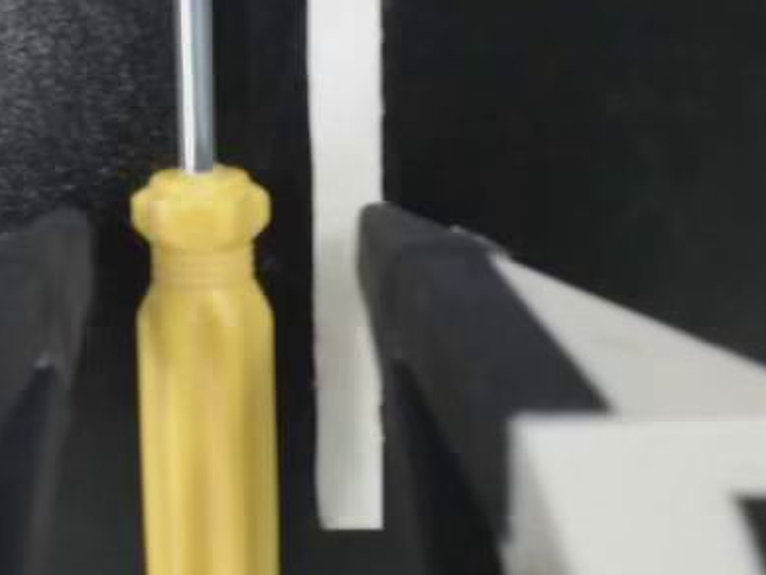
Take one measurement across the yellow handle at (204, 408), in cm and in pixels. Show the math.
Actual size ≈ 1.6 cm
Endpoints: (141, 410), (275, 406)
Size in the image = √((275 − 141)² + (410 − 406)²) = 134 px
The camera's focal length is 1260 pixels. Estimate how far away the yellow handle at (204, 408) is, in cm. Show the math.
Distance from the camera = focal length × actual size ÷ size in the image = 1260 × 1.6 ÷ 134 = 15.0 cm
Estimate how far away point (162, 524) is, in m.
0.15
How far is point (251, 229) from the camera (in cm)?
14.3
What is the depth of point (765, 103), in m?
0.16
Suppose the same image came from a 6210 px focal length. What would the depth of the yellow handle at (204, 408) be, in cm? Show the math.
Distance from the camera = focal length × actual size ÷ size in the image = 6210 × 1.6 ÷ 134 = 74.1 cm
